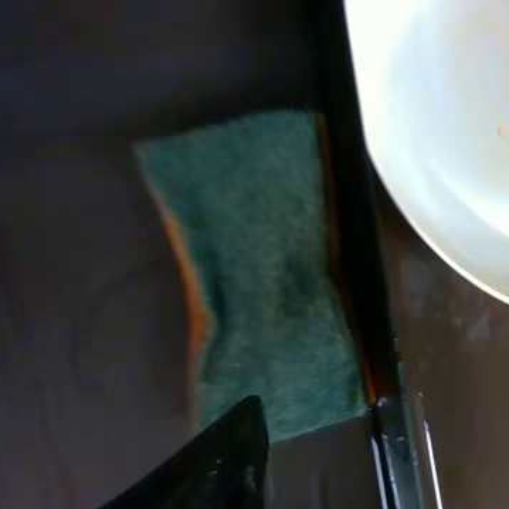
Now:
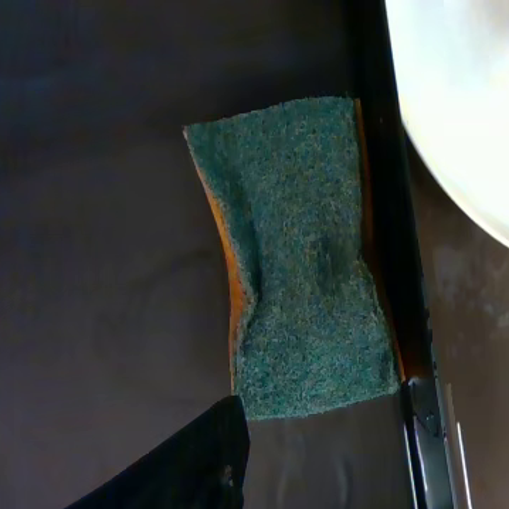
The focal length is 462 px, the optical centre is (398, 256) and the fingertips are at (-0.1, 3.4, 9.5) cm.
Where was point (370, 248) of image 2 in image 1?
[336, 266]
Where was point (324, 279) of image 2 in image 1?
[288, 301]
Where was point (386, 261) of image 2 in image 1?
[352, 277]
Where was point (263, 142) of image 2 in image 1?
[221, 160]
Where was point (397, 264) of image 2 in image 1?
[365, 281]
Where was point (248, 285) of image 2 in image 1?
[209, 308]
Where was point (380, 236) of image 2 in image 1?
[346, 251]
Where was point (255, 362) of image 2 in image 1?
[217, 388]
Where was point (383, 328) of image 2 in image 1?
[351, 349]
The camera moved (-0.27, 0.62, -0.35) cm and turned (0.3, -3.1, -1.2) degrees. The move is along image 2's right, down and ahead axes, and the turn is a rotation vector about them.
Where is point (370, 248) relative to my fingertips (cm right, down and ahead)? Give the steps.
Match in image 1: (336, 266)
Lens distortion: small
With the camera's turn undone = (336, 266) rotated by (-0.3, 3.1, 1.2) degrees = (361, 267)
Disparity in y = 267 − 248 = 19 px
Pixels from centre = 267 − 256 = 11 px
Depth = (focal length × move down − pixels from centre × move ahead) / disparity = (462 × 0.62 − 11 × (-0.35)) / 19 = (286.44 − (-3.85)) / 19 = 290.29 / 19 = 15.3 cm
Right of the camera = (x − centre x) × depth / focal length = (370 − 398) × 15.3 / 462 = -0.9 cm
Down from the camera = (y − centre y) × depth / focal length = (248 − 256) × 15.3 / 462 = -0.3 cm
Offset = (right, down, depth) − fingertips = (-0.9, -0.3, 15.3) − (-0.1, 3.4, 9.5) = (-0.8, -3.7, 5.8) cm
If I closed now, would that point be between the fingertips? no
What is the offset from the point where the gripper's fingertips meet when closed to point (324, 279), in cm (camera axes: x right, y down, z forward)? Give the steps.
Match in image 1: (288, 301)
Lens distortion: small
With the camera's turn undone = (288, 301) rotated by (-0.3, 3.1, 1.2) degrees = (313, 301)
Disparity in y = 301 − 279 = 22 px
Pixels from centre = 301 − 256 = 45 px
Depth = (focal length × move down − pixels from centre × move ahead) / disparity = (462 × 0.62 − 45 × (-0.35)) / 22 = (286.44 − (-15.75)) / 22 = 302.19 / 22 = 13.7 cm
Right of the camera = (x − centre x) × depth / focal length = (324 − 398) × 13.7 / 462 = -2.2 cm
Down from the camera = (y − centre y) × depth / focal length = (279 − 256) × 13.7 / 462 = 0.7 cm
Offset = (right, down, depth) − fingertips = (-2.2, 0.7, 13.7) − (-0.1, 3.4, 9.5) = (-2.1, -2.7, 4.2) cm
If I closed now, would that point be between the fingertips? no
